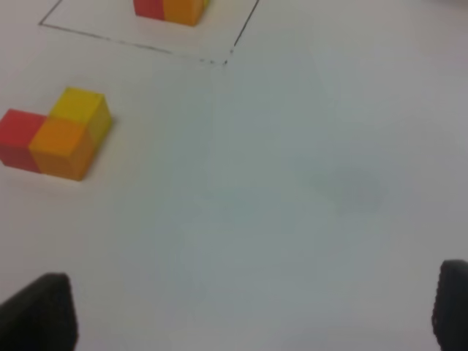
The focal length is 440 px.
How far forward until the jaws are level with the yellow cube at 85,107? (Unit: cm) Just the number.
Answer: 34.2
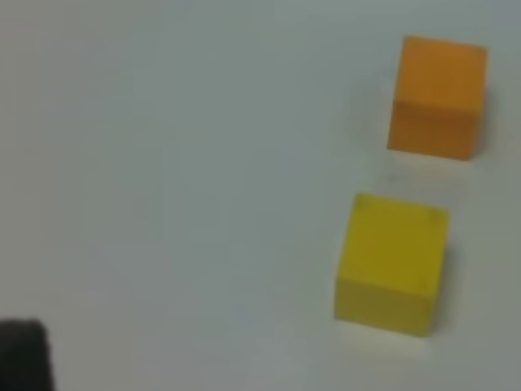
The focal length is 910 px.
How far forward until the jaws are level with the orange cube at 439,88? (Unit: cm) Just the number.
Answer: 29.0
